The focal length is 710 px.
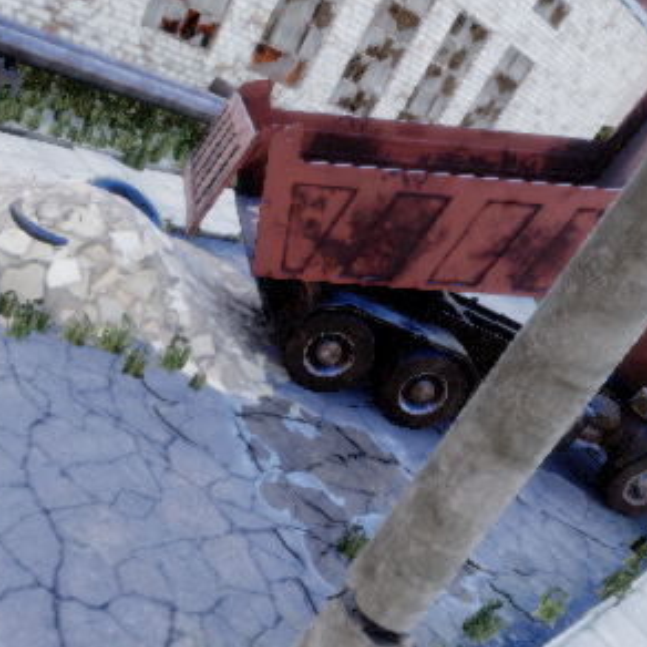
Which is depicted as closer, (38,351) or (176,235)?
(38,351)

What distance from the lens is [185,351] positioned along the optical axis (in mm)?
8467

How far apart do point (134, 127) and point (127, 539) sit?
13594mm

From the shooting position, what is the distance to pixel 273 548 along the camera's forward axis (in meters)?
6.79

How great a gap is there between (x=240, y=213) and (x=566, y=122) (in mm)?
34839

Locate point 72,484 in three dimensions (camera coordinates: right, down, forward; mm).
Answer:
(-2275, 1452, 6006)

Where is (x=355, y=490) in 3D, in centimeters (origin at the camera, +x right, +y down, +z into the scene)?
(33, 204, 856)

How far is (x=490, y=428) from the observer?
11.6 feet

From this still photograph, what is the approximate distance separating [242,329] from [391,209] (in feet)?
9.93

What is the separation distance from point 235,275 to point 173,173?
16.1ft

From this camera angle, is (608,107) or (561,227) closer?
(561,227)

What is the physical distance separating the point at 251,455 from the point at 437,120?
2827 centimetres

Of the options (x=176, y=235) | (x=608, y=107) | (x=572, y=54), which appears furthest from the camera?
(x=608, y=107)

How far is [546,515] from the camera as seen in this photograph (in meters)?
10.8

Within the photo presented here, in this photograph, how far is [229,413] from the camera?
8519 mm

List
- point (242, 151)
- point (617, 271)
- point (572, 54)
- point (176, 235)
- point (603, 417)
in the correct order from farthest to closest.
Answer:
point (572, 54)
point (176, 235)
point (603, 417)
point (242, 151)
point (617, 271)

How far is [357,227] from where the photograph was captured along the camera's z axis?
8917 millimetres

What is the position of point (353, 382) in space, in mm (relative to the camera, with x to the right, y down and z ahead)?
(351, 869, 10186)

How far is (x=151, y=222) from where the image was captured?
10.4 meters

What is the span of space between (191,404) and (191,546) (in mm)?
2236

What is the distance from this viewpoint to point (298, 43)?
44917 millimetres

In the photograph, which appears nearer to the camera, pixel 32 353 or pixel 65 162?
pixel 32 353

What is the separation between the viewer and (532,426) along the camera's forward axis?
3.46m
